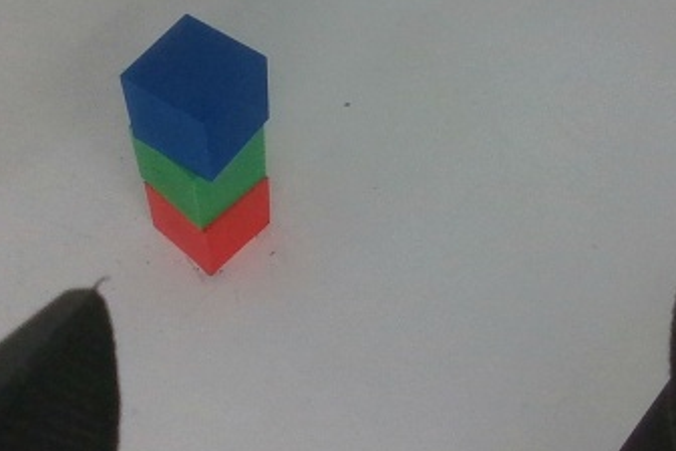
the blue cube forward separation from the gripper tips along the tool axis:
30.5 centimeters.
